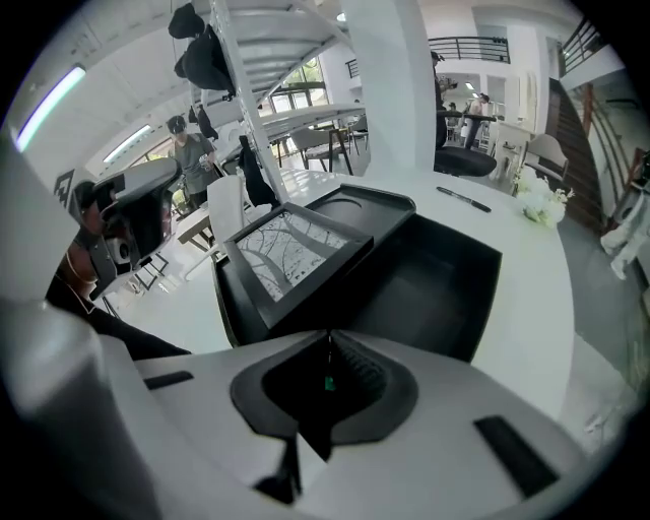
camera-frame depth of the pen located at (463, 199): 28.3 centimeters
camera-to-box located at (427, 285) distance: 16.6 centimeters
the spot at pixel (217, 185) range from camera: 51.7 centimeters
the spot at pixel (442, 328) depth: 12.9 centimeters
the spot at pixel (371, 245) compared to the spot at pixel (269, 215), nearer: the spot at pixel (371, 245)
